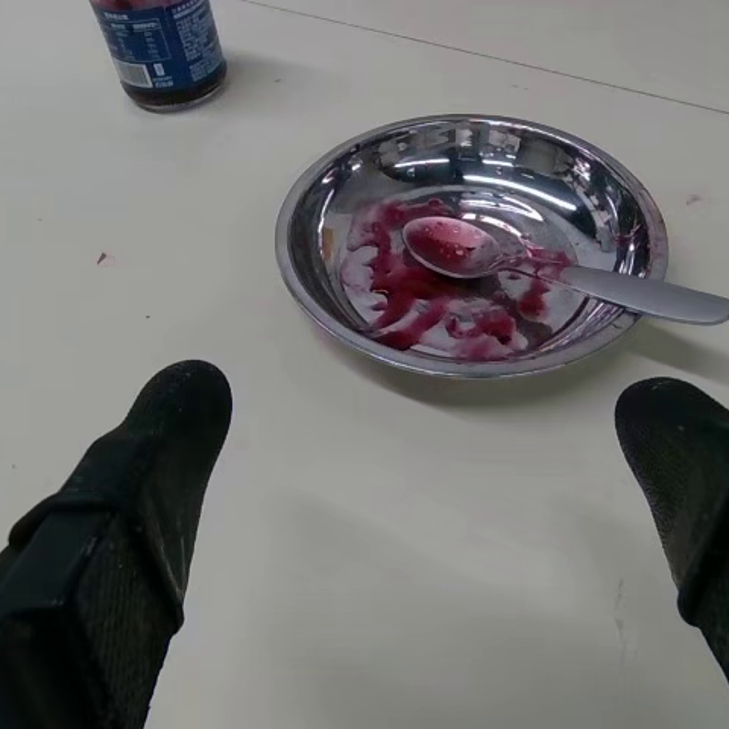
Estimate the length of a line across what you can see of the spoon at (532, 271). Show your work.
True span ≈ 11.6 cm
Endpoints: (403, 233), (708, 323)
Apparent span = √((708 - 403)² + (323 - 233)²) = 318 px
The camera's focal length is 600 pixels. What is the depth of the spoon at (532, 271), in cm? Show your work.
Depth = focal length · true span / apparent span = 600 · 11.6 / 318 = 21.9 cm
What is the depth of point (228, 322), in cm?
22.9
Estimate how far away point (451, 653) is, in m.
0.153
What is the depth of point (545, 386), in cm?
20.1
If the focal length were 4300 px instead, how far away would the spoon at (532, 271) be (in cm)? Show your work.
Depth = focal length · true span / apparent span = 4300 · 11.6 / 318 = 156.9 cm
